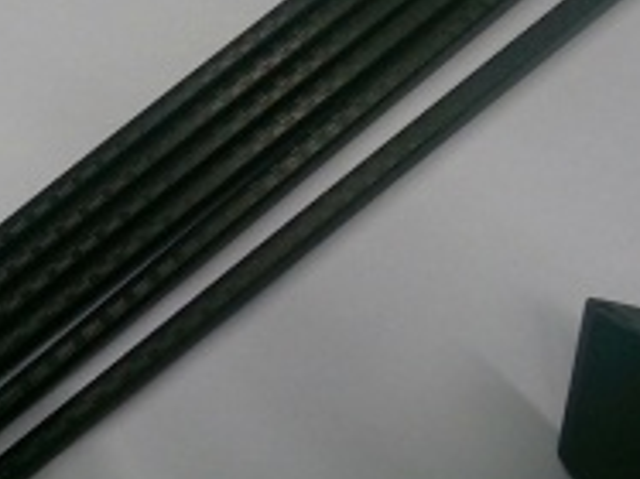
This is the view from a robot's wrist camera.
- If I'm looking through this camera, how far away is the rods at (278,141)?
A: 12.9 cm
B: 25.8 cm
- A
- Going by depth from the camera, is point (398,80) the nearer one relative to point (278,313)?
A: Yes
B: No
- B
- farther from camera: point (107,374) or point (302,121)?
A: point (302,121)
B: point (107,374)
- A
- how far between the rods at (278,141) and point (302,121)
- 0.6 cm
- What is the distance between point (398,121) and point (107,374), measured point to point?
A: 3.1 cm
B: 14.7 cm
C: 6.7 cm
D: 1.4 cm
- C
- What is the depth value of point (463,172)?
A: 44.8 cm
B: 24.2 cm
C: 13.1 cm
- C
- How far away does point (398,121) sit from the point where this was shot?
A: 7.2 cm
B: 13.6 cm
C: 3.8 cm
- B
